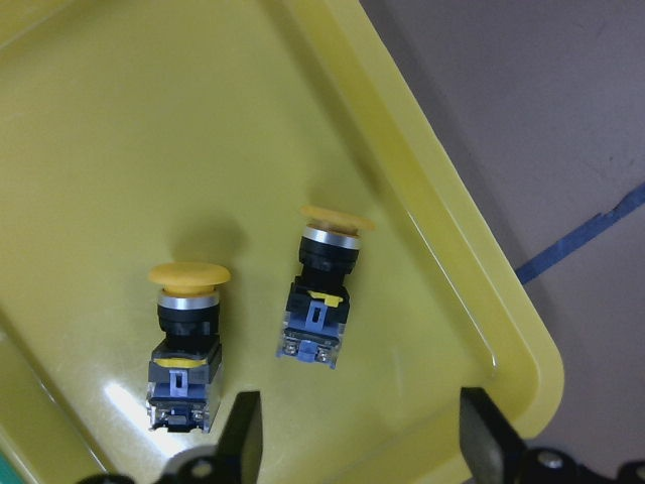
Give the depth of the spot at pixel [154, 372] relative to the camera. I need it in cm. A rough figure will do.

22 centimeters

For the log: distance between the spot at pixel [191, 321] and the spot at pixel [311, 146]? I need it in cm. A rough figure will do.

11 centimeters

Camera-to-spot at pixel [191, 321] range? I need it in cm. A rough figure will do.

22 centimeters

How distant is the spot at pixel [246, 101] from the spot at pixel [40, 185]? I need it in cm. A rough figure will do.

11 centimeters

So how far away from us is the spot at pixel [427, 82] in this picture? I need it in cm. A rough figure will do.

25 centimeters

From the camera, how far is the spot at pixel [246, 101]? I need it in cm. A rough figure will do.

24 centimeters

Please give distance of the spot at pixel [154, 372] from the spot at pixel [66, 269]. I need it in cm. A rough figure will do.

8 centimeters

